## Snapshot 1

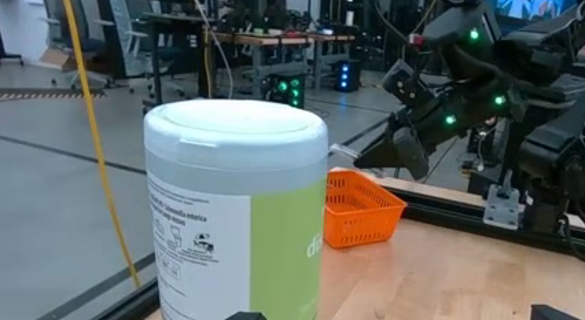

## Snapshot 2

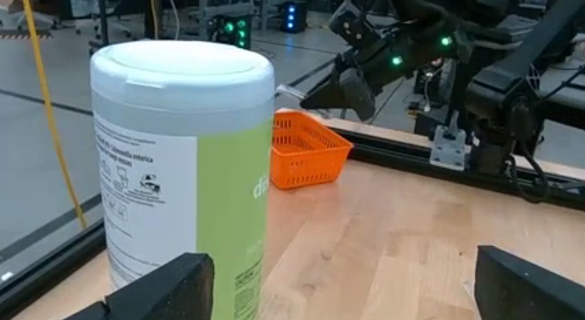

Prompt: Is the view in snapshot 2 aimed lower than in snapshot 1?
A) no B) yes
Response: B) yes

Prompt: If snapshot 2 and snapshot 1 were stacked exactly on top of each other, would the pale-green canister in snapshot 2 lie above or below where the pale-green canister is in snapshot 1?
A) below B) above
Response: B) above

